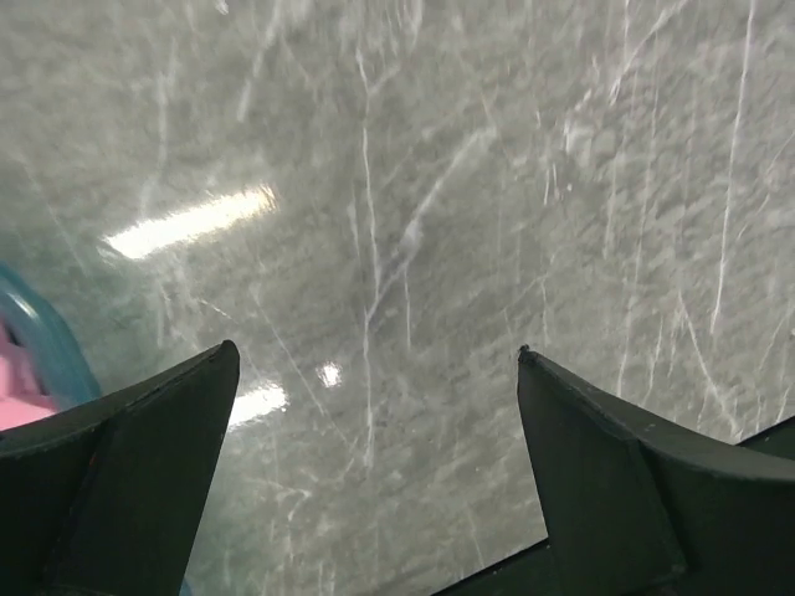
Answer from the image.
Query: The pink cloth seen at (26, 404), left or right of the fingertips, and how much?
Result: left 0.199m
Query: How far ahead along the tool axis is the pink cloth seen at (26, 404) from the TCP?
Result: 0.041m
